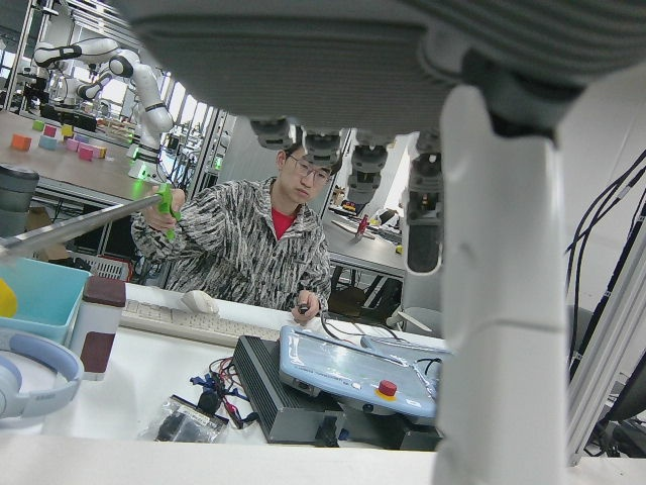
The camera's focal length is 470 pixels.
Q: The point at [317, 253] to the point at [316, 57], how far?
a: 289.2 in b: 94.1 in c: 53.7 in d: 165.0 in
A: c
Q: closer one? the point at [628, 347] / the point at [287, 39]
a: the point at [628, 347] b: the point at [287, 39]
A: b
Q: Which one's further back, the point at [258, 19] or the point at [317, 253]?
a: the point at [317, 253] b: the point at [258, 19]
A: a
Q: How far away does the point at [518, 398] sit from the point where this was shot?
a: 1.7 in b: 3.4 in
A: b
